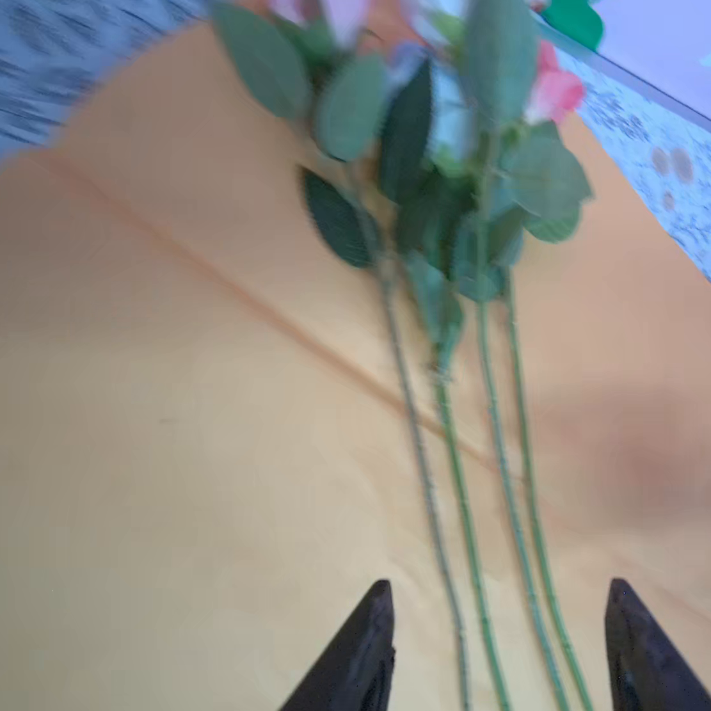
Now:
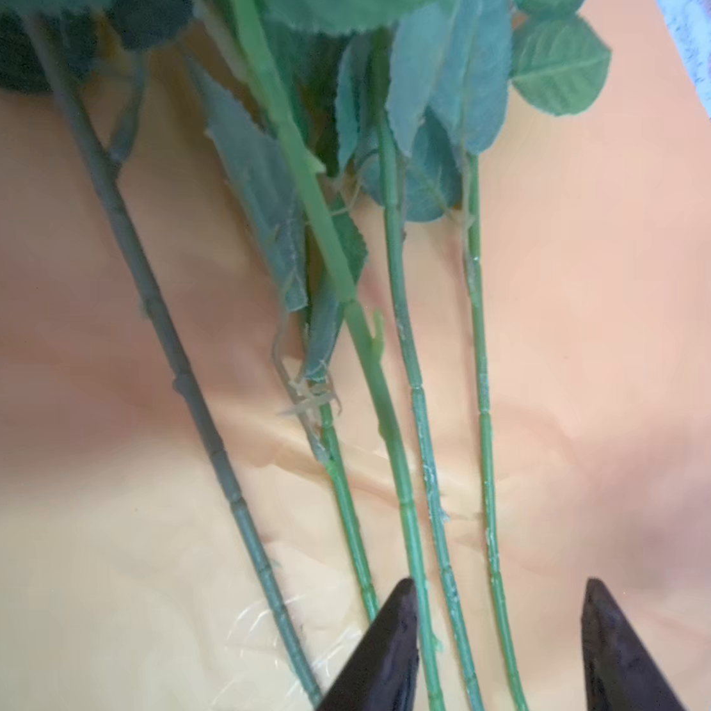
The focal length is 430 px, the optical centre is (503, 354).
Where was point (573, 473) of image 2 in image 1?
[587, 462]
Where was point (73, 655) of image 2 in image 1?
[335, 508]
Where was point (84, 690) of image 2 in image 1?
[338, 528]
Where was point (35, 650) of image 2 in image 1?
[322, 501]
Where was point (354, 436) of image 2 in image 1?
[458, 417]
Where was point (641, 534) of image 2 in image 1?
[644, 519]
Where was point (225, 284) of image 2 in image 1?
[403, 333]
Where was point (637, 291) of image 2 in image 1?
[624, 344]
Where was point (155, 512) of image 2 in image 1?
[371, 442]
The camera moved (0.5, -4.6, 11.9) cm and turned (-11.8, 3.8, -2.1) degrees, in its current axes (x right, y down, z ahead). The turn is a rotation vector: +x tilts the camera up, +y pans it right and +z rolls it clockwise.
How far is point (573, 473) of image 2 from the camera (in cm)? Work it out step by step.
Same point in image 1: (587, 462)
Lens distortion: small, but non-square pixels can throw off triangulation
Depth by eye ~ 21.6 cm
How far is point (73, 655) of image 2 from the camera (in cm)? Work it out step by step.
Same point in image 1: (335, 508)
Lens distortion: small, but non-square pixels can throw off triangulation
Depth by eye ~ 10.7 cm
